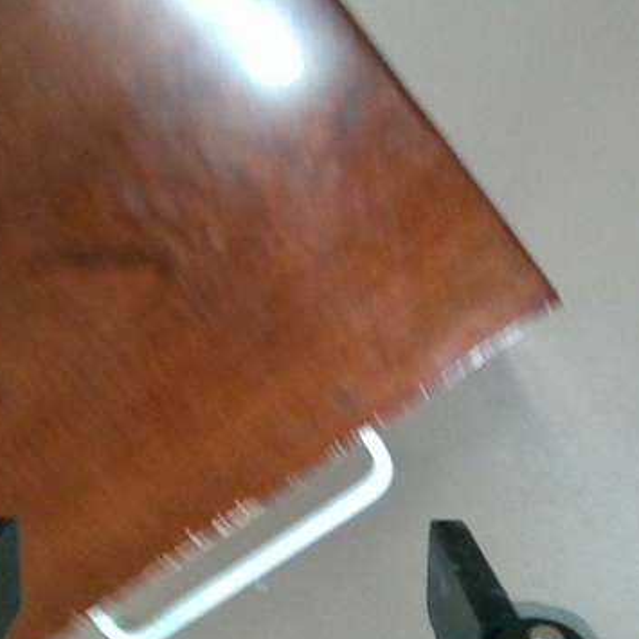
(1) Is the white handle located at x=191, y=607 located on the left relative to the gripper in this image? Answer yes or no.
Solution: yes
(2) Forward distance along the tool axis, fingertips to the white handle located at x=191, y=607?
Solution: I'd say 16.4 cm.
